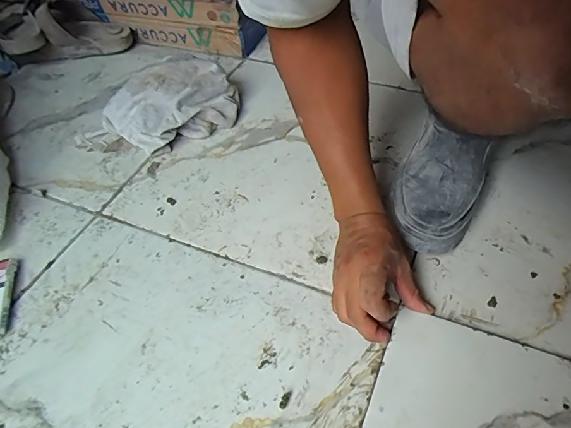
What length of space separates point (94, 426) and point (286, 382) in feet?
0.586

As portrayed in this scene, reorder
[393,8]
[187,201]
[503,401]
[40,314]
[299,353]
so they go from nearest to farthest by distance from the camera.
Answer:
[393,8]
[503,401]
[299,353]
[40,314]
[187,201]

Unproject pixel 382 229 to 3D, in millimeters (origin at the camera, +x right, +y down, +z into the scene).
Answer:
(101, 16, 421)

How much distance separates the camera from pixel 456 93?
242 mm

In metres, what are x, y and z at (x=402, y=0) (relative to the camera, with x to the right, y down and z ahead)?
(0.073, -0.133, 0.252)

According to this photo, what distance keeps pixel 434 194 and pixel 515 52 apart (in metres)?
0.298

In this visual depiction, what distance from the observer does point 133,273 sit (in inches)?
20.04

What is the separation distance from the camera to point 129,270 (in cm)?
51.3

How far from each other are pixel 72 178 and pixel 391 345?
0.494 metres

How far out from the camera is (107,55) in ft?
2.767

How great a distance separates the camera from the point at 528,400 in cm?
35.7

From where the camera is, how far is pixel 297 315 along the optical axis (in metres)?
0.447

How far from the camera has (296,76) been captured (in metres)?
0.412

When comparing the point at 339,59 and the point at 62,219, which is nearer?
the point at 339,59

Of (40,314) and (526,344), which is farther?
(40,314)

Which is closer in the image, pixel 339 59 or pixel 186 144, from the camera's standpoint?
pixel 339 59

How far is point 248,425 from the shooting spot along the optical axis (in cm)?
38.6

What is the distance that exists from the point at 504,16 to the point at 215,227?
1.384 feet

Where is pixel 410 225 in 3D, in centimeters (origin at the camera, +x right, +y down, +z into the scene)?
(13.9, 1.3, 44.7)

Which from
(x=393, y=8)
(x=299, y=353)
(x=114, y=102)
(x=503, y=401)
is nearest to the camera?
(x=393, y=8)

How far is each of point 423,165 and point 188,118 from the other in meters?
0.343

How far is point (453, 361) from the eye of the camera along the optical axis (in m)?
0.387

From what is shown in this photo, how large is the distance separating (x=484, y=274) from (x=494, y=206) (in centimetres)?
10.4
